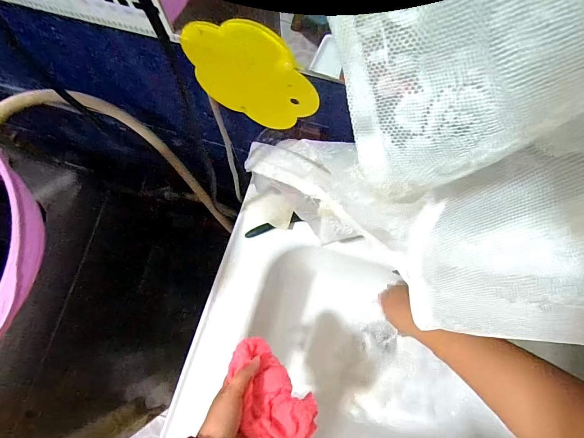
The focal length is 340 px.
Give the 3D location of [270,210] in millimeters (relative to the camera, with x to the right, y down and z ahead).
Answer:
(-35, -14, 557)

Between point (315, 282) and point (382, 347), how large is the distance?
6.78 inches

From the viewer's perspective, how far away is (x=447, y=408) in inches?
23.24

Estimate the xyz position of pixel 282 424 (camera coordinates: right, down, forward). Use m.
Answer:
(-0.012, 0.248, 0.408)

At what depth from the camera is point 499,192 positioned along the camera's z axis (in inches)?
7.93

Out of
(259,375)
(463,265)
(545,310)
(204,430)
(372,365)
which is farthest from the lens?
(372,365)

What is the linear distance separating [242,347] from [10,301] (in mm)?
252

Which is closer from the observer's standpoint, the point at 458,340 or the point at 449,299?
the point at 449,299

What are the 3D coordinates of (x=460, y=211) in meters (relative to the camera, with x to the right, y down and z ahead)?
(0.113, -0.005, 0.227)

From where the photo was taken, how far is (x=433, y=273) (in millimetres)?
253

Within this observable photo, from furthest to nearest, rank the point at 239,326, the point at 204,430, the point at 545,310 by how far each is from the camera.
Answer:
1. the point at 239,326
2. the point at 204,430
3. the point at 545,310

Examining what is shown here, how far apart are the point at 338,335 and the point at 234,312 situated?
8.75 inches

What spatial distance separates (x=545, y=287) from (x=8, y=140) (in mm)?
613

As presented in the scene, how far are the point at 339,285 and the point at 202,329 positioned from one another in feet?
0.90

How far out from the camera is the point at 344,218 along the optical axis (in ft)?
1.42

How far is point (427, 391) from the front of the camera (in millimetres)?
610

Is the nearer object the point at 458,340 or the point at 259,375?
the point at 458,340

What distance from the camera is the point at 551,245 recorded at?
0.16m

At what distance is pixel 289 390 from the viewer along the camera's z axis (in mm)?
431

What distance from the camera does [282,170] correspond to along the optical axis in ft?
1.48

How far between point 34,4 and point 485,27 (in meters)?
0.51

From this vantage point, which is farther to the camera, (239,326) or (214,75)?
(239,326)

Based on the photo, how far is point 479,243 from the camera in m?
0.20
